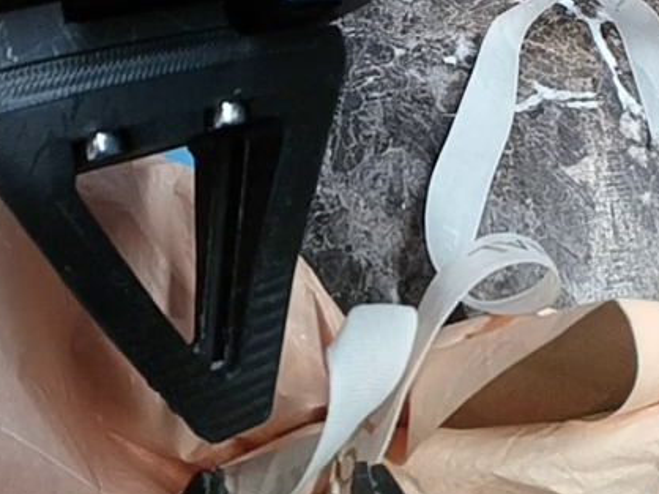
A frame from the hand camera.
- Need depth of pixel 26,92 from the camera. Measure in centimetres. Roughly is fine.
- about 6 cm
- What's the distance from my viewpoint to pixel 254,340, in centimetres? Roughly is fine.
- about 10 cm
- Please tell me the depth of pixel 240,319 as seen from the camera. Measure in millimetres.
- about 102 mm
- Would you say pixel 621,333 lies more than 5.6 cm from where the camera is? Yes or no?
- yes
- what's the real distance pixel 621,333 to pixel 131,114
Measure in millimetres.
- about 82 mm
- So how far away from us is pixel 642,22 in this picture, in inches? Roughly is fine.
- about 8 in
